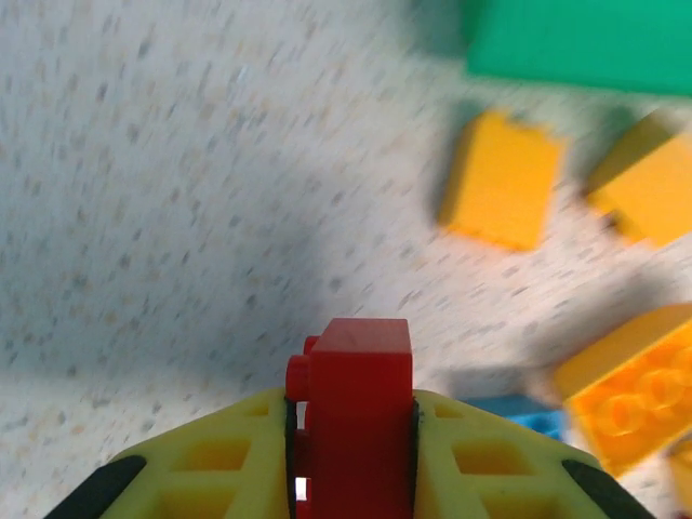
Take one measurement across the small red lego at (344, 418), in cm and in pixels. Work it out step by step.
Physical size ≈ 2.0 cm
Endpoints: (305, 419), (412, 417)
Apparent size = √((412 − 305)² + (419 − 417)²) = 107 px
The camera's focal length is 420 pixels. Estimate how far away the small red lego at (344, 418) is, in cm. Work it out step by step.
Depth = focal length × physical size / apparent size = 420 × 2.0 / 107 = 7.9 cm
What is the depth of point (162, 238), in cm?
13.3
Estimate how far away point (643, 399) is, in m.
0.138
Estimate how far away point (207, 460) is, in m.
0.071
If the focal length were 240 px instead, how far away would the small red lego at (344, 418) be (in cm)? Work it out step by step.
Depth = focal length × physical size / apparent size = 240 × 2.0 / 107 = 4.5 cm
